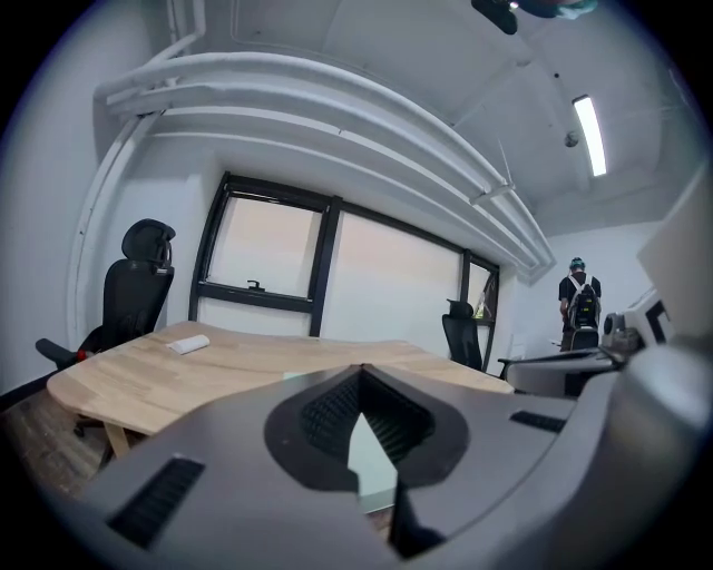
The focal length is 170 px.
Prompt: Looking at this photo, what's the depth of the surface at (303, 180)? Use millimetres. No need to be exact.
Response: 1097 mm

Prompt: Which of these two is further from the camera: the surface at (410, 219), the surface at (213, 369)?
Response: The surface at (410, 219)

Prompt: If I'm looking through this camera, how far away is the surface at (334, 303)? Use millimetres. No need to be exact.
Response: 1295 mm

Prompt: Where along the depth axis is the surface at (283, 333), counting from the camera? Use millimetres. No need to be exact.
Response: 1137 mm

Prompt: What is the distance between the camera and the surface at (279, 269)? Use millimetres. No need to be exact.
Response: 1157 mm

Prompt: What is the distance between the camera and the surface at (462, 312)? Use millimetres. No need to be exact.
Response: 1304 mm

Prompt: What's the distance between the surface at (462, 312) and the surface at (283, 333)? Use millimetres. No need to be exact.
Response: 1459 mm

